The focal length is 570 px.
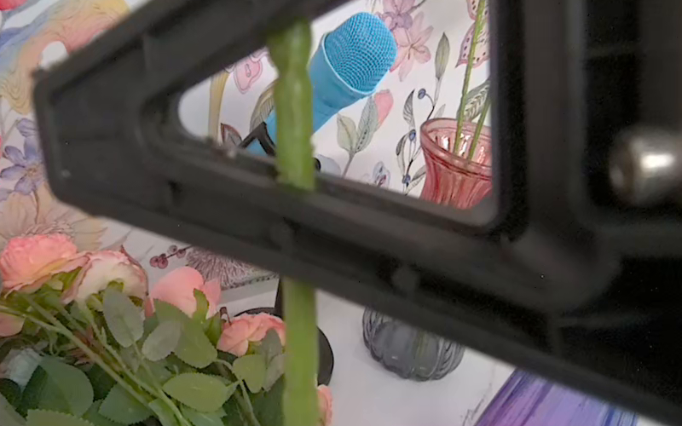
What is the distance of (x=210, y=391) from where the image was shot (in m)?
0.372

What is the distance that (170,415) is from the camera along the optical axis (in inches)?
13.39

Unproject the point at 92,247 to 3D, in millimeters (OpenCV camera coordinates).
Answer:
(-228, 30, 506)

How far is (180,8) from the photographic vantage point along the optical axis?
0.062 m

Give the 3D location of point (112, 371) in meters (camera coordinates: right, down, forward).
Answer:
(-0.148, 0.096, 0.356)

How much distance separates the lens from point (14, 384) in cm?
37.0

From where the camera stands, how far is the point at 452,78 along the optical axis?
0.694 meters

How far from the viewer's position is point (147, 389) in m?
0.346

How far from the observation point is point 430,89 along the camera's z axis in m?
0.680

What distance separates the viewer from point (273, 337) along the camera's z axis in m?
0.440

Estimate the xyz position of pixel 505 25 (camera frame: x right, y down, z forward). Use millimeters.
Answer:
(15, -17, 57)

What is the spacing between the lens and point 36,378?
371 mm
